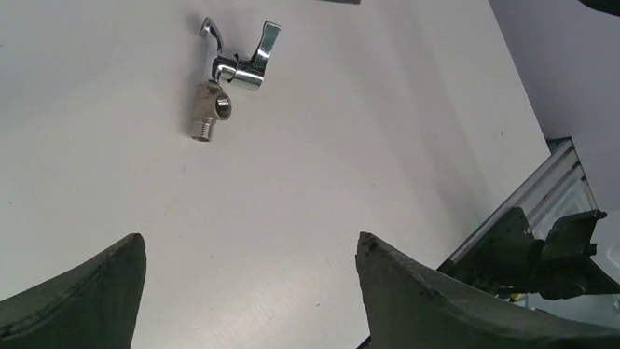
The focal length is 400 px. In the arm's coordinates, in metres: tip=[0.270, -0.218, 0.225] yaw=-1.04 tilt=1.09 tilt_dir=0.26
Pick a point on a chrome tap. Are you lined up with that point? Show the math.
Chrome tap: at (241, 72)
Spot straight below the gripper: (137, 248)
Error right in the picture ≈ 0.085 m
Error up in the picture ≈ 0.166 m
Picture right, in the arm's axes = (cos(yaw), sin(yaw)) = (cos(-1.04), sin(-1.04)) = (0.506, -0.862)
Picture up, in the arm's axes = (-sin(yaw), cos(yaw)) = (0.862, 0.506)
Move = error right × picture right + error up × picture up = 0.085 × (0.506, -0.862) + 0.166 × (0.862, 0.506) = (0.186, 0.011) m
New position = tip + move = (0.270, -0.218) + (0.186, 0.011) = (0.456, -0.207) m
Distance to move = √(0.186² + 0.011²) = 0.186 m
Lined up (within 0.02 m)? 0.186 ≥ 0.02, so no
